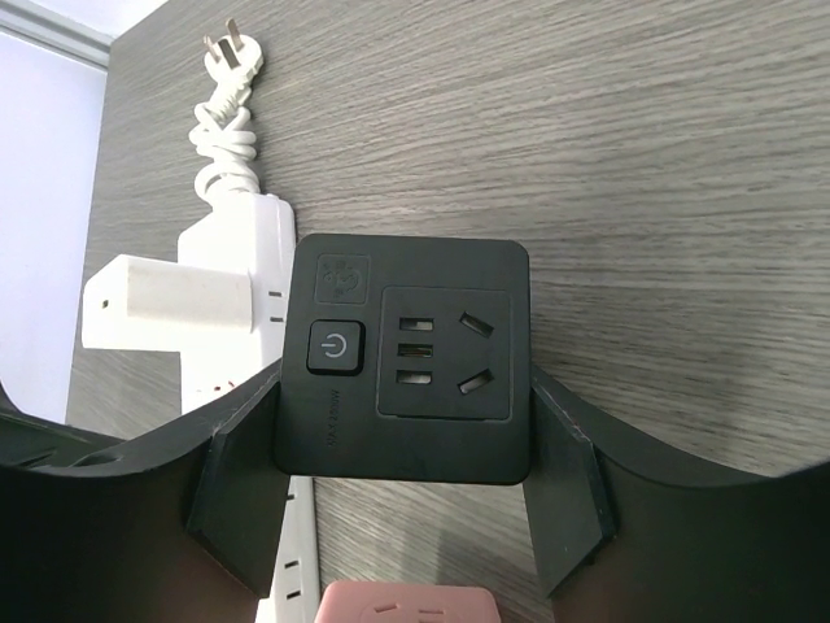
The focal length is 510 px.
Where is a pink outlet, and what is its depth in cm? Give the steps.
Location: (350, 602)
Edges: (322, 601), (494, 601)
Size in the image = 494 - 322 = 172 px
Real size ≈ 5.7 cm
Depth = focal length * real size / size in the image = 510 * 5.7 / 172 = 16.9 cm
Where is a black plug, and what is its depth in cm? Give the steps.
Location: (407, 356)
Edges: (284, 353), (528, 363)
Size in the image = sqrt((528 - 284)^2 + (363 - 353)^2) = 244 px
Real size ≈ 5.6 cm
Depth = focal length * real size / size in the image = 510 * 5.6 / 244 = 11.7 cm
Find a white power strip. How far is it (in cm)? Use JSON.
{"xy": [214, 305], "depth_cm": 22.6}
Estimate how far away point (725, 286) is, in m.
0.136
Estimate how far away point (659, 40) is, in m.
0.153
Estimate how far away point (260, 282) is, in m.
0.248
